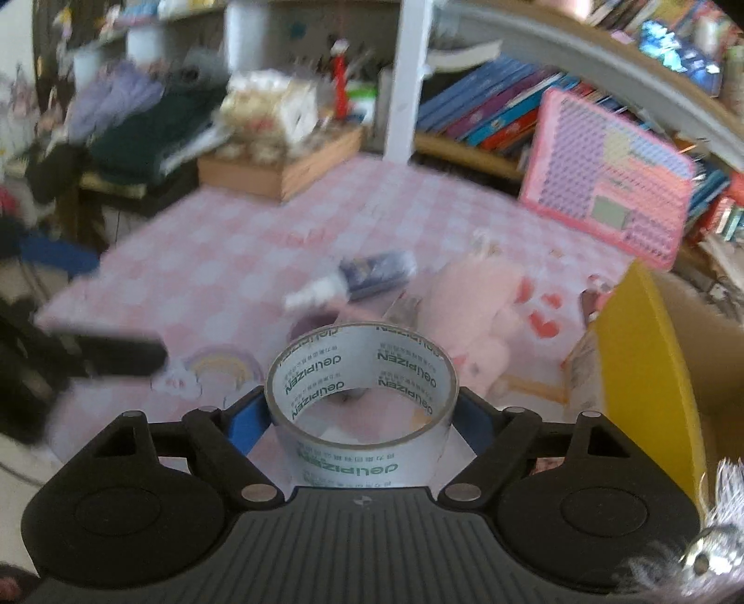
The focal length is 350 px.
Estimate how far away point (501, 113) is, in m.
0.491
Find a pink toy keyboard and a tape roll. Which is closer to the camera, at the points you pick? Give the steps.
Pink toy keyboard: pixel (600, 174), depth ≈ 41.9 cm
Tape roll: pixel (352, 355), depth ≈ 16.1 cm
Depths: 16.1 < 41.9
Closer to the camera: tape roll
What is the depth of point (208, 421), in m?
0.080
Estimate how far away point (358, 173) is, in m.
0.491
